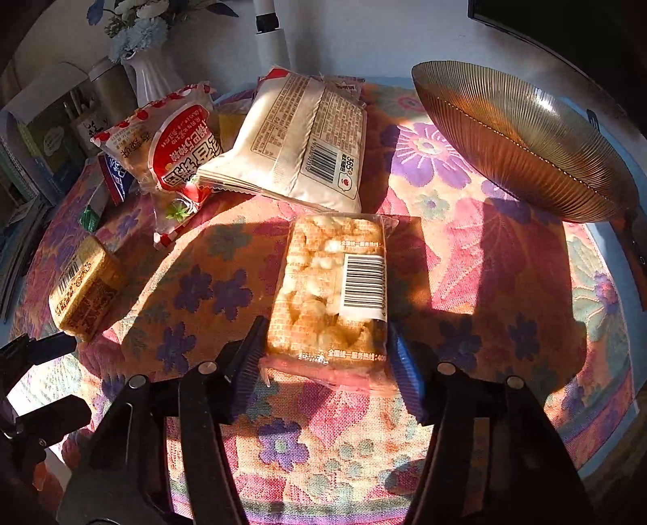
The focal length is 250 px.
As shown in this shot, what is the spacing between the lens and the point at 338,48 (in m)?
0.327

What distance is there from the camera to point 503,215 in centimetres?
15.8

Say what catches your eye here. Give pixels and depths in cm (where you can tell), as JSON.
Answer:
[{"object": "red-and-white bread pack", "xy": [170, 150], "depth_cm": 12.5}, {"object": "floral cloth", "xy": [465, 283], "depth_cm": 13.2}, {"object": "ribbed golden bowl", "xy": [518, 141]}, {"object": "large white pack", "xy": [303, 137], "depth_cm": 14.2}]

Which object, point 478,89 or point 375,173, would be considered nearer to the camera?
point 375,173

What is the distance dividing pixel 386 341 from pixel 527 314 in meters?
0.105

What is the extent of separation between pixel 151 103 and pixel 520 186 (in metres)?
0.256

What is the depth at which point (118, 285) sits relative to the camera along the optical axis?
0.494 ft

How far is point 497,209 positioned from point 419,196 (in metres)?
0.068

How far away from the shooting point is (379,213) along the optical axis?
169 mm

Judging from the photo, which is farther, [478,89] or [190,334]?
[478,89]

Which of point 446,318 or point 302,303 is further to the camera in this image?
point 446,318

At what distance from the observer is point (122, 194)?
0.183m

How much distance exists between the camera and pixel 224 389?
69 mm

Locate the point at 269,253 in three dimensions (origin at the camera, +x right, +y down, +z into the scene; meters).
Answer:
(-0.035, -0.004, 0.158)

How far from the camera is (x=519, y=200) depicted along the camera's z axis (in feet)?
0.539

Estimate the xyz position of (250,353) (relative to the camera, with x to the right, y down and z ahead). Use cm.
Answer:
(-2.7, 3.5, 8.6)

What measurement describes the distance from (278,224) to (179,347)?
105 millimetres

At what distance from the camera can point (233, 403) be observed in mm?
67
